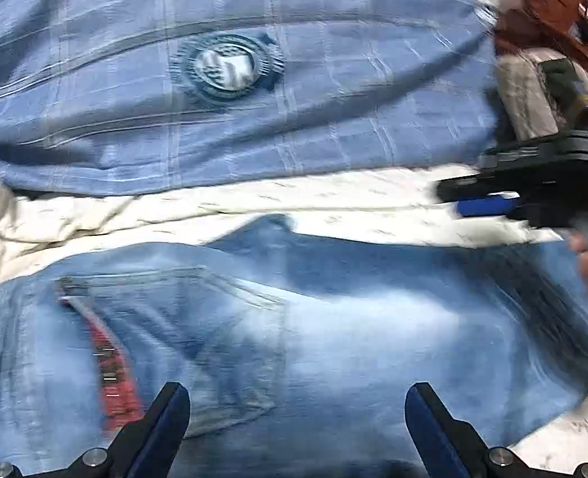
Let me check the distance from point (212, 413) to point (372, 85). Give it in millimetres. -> Estimated: 497 millimetres.
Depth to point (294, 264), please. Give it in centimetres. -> The camera is 24.8 centimetres from point (294, 264).
